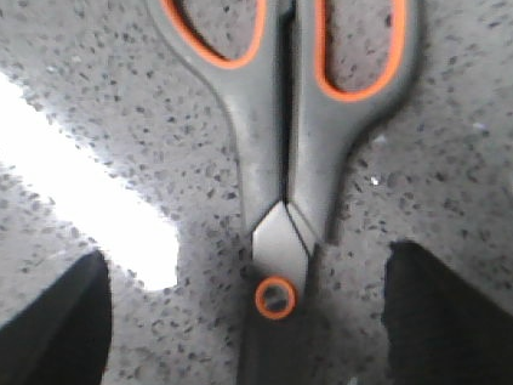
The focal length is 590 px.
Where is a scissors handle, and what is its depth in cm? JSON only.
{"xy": [331, 115], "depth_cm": 16.2}
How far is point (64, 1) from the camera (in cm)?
18.3
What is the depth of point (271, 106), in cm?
16.4
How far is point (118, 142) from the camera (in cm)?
17.7
